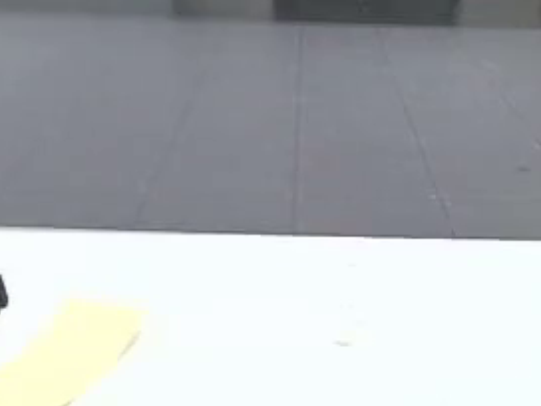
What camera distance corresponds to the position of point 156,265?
1.306 ft

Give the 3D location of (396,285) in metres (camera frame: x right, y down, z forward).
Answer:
(0.078, 0.051, 0.364)

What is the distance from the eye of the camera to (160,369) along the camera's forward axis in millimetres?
311

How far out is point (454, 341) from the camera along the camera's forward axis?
31.5 cm

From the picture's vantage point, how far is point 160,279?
384 millimetres

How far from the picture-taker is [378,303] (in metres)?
0.350

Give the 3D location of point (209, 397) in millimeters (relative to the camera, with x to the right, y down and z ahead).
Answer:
(-30, 96, 292)

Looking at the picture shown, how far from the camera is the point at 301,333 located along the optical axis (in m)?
0.330

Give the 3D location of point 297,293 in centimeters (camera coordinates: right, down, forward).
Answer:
(1.6, 5.5, 36.3)

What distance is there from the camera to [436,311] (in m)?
0.339

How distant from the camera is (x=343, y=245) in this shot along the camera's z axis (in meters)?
0.408

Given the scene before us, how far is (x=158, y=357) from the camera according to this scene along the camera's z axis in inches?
12.57
